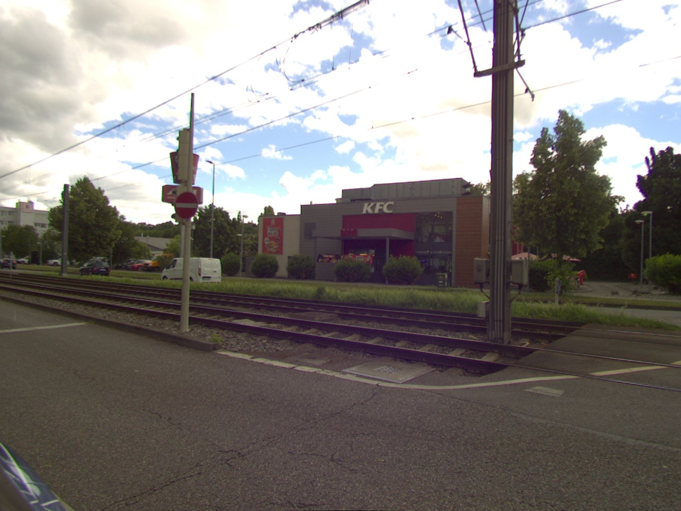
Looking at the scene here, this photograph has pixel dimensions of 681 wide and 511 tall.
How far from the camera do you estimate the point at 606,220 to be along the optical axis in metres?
21.8

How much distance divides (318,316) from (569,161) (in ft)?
53.7

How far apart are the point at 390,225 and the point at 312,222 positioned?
362 inches

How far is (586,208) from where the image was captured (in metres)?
20.8

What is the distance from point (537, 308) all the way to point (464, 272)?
26.1 meters

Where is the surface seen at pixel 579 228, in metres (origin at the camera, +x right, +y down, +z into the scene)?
(11.64, -1.28, 20.35)

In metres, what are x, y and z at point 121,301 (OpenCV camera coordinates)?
(-8.18, 1.68, 16.09)

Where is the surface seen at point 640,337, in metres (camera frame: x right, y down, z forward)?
(5.34, 1.43, 7.42)

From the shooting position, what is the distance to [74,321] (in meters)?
10.4

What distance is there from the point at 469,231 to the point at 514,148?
1151 inches

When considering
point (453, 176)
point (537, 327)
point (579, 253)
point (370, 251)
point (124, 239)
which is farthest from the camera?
point (124, 239)

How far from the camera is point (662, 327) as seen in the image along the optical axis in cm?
889

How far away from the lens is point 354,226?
140 feet

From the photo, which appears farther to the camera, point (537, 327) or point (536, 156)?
point (536, 156)

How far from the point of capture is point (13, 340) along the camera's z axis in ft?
25.4

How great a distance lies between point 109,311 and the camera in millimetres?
11542

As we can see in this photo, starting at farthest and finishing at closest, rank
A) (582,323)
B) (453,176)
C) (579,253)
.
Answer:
1. (453,176)
2. (579,253)
3. (582,323)

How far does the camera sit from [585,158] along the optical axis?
66.8ft

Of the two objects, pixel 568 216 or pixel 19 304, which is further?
pixel 568 216

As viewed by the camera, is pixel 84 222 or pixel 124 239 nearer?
pixel 84 222

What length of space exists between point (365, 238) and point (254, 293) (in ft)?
80.4

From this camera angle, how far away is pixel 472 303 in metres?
12.5

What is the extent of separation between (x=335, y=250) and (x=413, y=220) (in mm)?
8950
